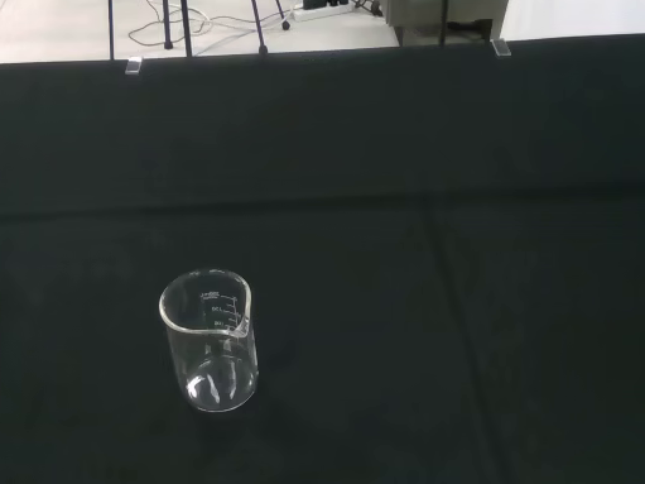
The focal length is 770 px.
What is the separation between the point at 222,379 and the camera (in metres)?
0.583

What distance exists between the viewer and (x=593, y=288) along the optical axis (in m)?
0.709

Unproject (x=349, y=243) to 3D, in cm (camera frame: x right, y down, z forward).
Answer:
(2.6, 0.1, 75.5)

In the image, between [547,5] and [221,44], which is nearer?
[547,5]

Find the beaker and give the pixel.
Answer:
(208,340)

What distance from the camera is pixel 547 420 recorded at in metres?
0.602

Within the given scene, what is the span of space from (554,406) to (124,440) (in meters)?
0.333

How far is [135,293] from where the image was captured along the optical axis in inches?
27.68

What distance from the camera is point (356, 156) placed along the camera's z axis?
866 millimetres

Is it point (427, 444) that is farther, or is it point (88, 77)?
point (88, 77)

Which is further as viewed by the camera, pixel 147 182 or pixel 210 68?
pixel 210 68

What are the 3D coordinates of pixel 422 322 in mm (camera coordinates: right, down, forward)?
(87, 71, 677)

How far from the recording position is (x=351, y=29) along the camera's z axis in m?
2.775

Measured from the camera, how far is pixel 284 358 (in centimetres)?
64.6

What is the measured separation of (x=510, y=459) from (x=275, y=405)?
7.13 inches

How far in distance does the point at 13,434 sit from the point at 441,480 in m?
0.324

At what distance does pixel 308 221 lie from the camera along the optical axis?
77.9cm

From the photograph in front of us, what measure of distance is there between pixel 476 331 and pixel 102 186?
1.387ft
